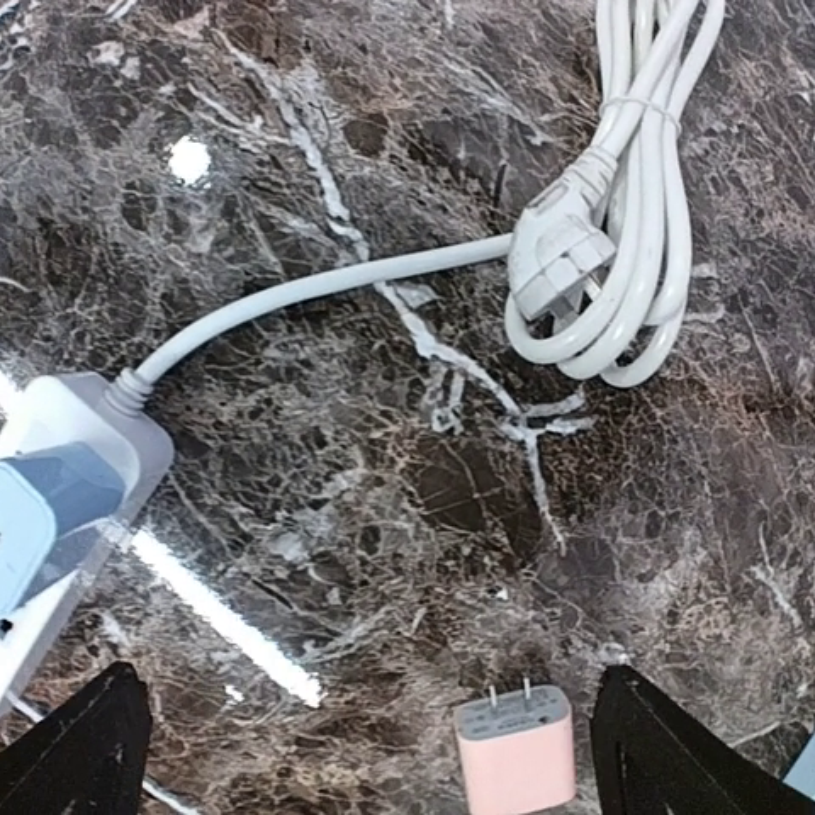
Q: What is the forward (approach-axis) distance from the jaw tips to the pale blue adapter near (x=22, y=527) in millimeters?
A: about 36 mm
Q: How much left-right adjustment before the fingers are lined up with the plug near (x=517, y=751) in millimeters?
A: right 50 mm
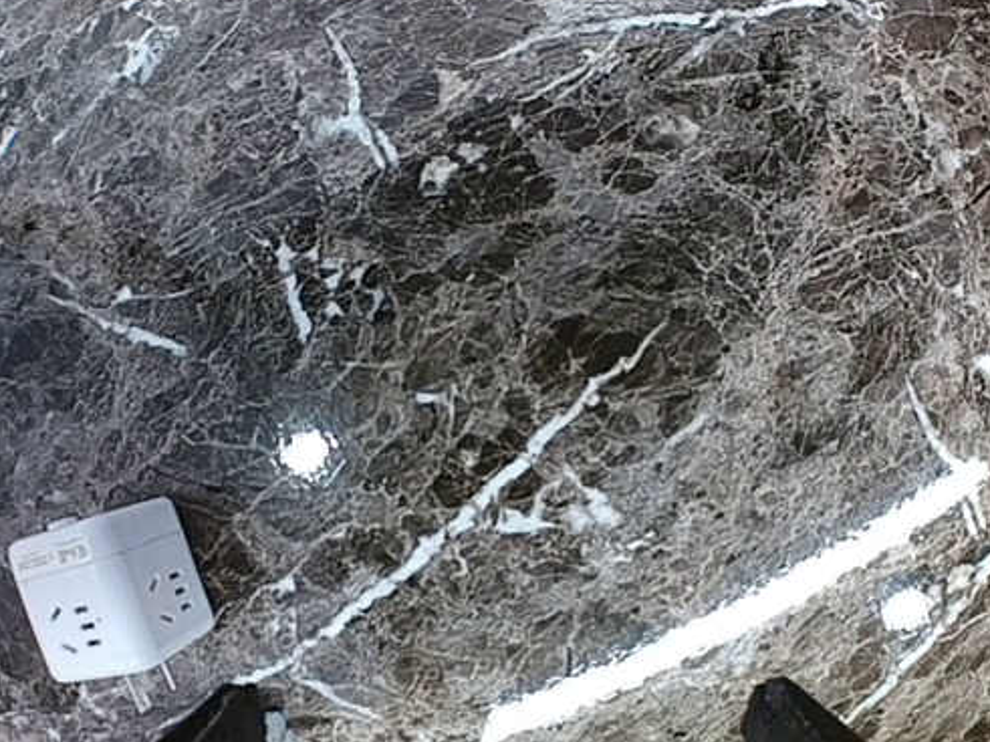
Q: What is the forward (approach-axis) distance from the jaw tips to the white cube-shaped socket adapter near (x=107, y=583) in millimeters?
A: about 91 mm
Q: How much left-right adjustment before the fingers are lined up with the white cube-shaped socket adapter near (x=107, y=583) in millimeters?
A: left 137 mm
